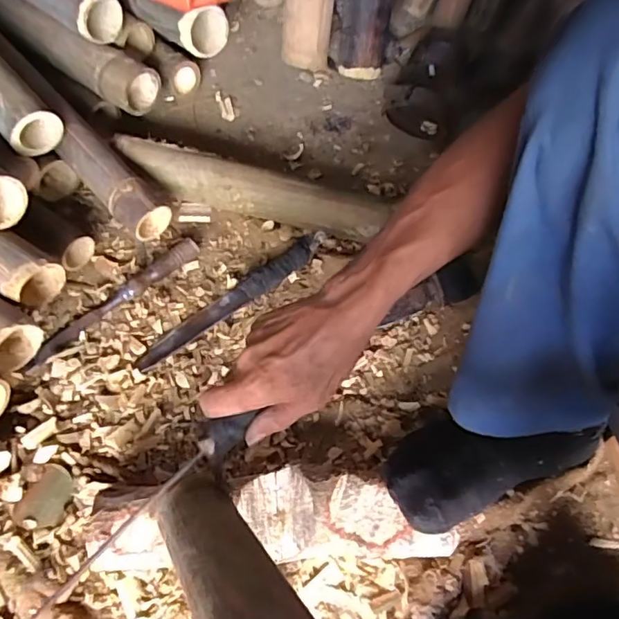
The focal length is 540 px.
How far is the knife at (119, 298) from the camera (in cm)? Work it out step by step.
Edge pixels: (24, 367), (198, 245)
Real size across the line of sight ≈ 25.4 cm
Size in pixels = √((198 - 24)² + (367 - 245)²) = 213 px
Distance from the camera = focal length · real size / size in pixels = 540 · 25.4 / 213 = 64.4 cm
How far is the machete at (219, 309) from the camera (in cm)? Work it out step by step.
Edge pixels: (135, 368), (324, 238)
Real size across the line of sight ≈ 27.9 cm
Size in pixels = √((324 - 135)² + (368 - 238)²) = 229 px
Distance from the camera = focal length · real size / size in pixels = 540 · 27.9 / 229 = 65.8 cm
